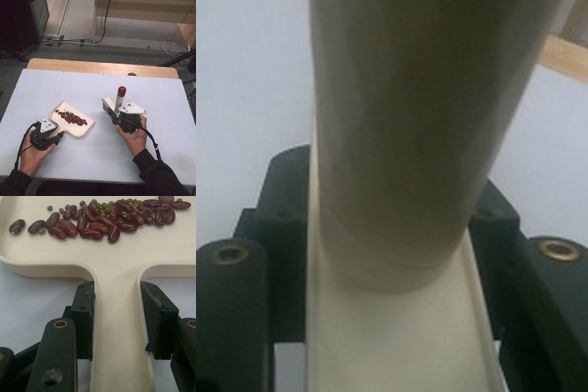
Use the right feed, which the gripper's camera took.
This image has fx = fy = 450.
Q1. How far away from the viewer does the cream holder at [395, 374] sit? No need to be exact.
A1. ~0.07 m

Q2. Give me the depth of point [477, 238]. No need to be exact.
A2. ~0.09 m

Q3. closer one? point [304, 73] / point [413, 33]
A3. point [413, 33]

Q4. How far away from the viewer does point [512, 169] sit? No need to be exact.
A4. ~0.25 m

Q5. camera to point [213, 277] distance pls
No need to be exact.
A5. ~0.07 m

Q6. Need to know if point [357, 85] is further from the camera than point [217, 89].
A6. no

